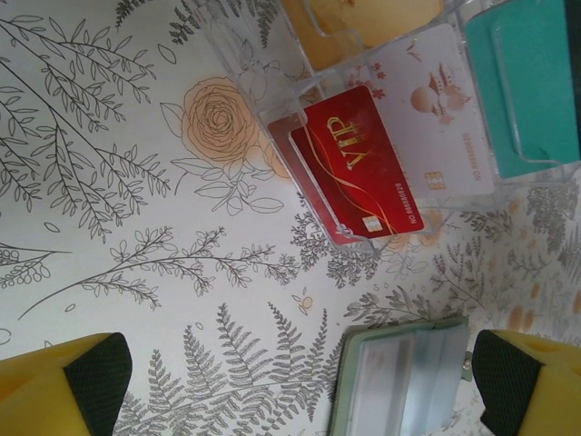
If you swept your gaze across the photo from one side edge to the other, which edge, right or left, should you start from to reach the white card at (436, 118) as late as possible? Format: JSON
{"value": "left"}
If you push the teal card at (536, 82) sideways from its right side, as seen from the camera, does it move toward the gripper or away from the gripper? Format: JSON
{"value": "toward the gripper"}
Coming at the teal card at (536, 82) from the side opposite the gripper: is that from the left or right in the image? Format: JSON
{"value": "right"}
